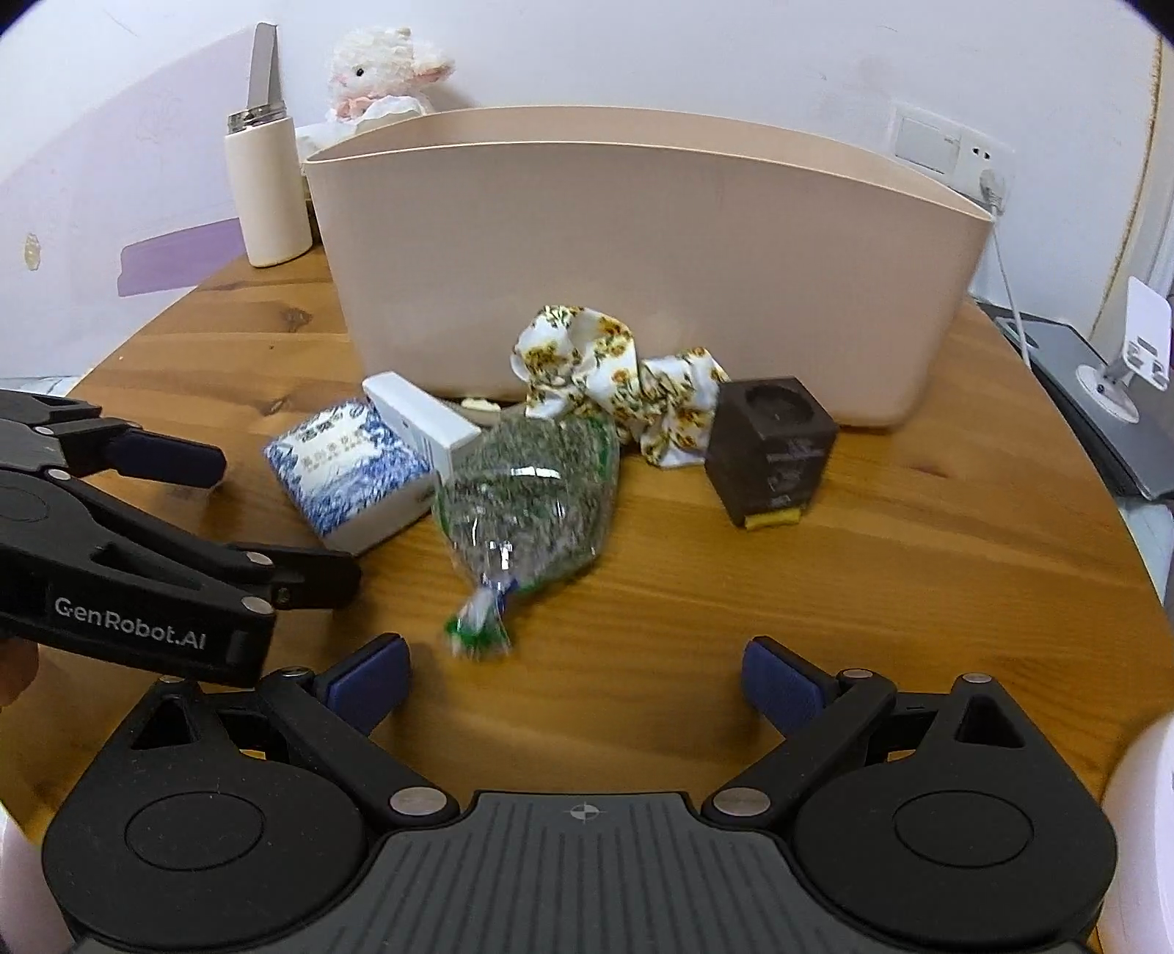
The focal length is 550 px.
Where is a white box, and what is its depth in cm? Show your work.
Location: (422, 422)
Edges: (400, 438), (432, 395)
Apparent size = √((432 − 400)² + (438 − 395)²) = 54 px
Real size ≈ 1.9 cm
Depth = focal length × real size ÷ apparent size = 550 × 1.9 ÷ 54 = 19.4 cm
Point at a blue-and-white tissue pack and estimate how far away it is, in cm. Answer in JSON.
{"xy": [348, 473], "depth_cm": 17.5}
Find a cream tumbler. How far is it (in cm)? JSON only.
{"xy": [265, 195], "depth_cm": 35.1}
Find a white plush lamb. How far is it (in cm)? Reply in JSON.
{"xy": [386, 70], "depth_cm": 40.7}
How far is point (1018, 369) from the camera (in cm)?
30.9
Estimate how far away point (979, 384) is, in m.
0.282
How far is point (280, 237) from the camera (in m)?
0.385
